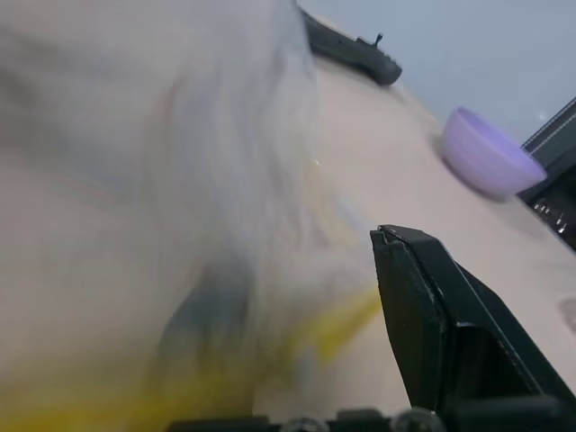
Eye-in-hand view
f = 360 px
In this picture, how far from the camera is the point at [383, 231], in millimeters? About 98 millimeters.
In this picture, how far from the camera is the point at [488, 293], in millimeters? About 67 millimeters.
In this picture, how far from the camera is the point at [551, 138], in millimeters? About 595 millimeters.
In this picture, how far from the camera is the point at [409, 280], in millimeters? About 72 millimeters.
